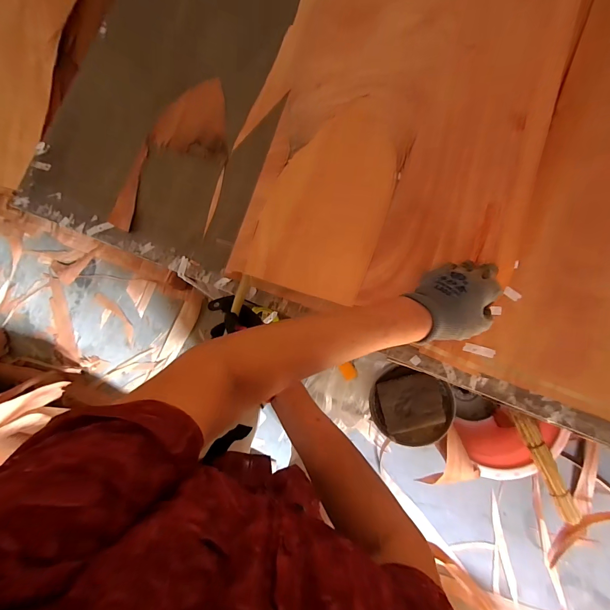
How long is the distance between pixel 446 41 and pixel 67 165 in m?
0.732

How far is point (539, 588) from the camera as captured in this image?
1.102m

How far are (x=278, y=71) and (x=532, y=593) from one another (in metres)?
1.713

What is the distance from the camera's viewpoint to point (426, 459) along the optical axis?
119.0cm

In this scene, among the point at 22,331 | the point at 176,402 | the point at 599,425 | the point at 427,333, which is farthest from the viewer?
the point at 22,331

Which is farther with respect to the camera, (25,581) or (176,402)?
(176,402)

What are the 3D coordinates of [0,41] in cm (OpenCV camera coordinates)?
(-105.4, -91.3, 112.0)

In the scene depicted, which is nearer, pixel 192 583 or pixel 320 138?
pixel 192 583

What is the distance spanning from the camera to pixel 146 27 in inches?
26.17

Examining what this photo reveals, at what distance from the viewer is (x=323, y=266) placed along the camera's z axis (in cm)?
51.4

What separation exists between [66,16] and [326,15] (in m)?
1.211

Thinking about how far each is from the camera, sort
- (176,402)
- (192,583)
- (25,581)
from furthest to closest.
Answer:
1. (176,402)
2. (192,583)
3. (25,581)

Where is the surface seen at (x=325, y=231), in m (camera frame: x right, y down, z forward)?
(0.033, -0.117, 0.518)

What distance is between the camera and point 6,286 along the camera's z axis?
142.5 cm

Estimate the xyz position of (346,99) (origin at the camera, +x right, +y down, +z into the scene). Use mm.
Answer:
(68, -341, 538)

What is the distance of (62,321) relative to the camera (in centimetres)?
139.0

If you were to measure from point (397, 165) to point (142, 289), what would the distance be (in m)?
1.202

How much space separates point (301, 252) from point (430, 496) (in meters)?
1.133

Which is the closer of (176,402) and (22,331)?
(176,402)

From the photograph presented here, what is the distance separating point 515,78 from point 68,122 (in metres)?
0.828

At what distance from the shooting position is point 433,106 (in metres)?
0.537

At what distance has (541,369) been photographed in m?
0.493

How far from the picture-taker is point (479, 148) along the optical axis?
520 mm
